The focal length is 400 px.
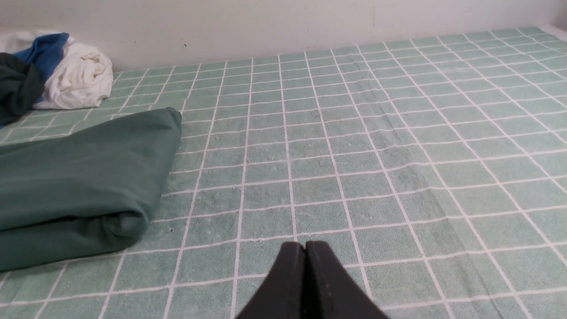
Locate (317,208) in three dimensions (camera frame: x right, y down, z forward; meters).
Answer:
(0.023, 0.038, 0.365)

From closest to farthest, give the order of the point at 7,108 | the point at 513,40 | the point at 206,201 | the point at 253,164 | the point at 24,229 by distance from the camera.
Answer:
1. the point at 24,229
2. the point at 206,201
3. the point at 253,164
4. the point at 7,108
5. the point at 513,40

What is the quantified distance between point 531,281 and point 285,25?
22.71 inches

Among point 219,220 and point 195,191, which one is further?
point 195,191

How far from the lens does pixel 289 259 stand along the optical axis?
10.1 cm

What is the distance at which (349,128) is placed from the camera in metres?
0.490

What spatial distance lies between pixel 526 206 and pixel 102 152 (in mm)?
402

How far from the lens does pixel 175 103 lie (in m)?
0.593

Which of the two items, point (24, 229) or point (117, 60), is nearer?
point (24, 229)

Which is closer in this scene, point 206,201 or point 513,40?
point 206,201

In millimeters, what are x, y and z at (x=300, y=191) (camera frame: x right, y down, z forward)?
(8, 24, 390)

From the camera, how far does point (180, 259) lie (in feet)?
1.069

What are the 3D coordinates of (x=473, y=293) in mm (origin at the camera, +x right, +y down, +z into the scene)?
(124, 87, 277)

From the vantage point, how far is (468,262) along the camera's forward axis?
11.82 inches

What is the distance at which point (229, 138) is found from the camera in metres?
0.492

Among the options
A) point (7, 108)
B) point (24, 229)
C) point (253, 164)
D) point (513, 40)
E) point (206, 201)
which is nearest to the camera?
point (24, 229)

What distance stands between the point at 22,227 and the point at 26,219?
0.036 feet

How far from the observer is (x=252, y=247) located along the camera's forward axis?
33.1 cm

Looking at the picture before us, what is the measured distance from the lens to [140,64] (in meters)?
0.747

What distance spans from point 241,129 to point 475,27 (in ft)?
1.680

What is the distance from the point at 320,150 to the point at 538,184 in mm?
212

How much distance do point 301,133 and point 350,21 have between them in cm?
33.4

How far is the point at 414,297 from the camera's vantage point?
0.277 metres
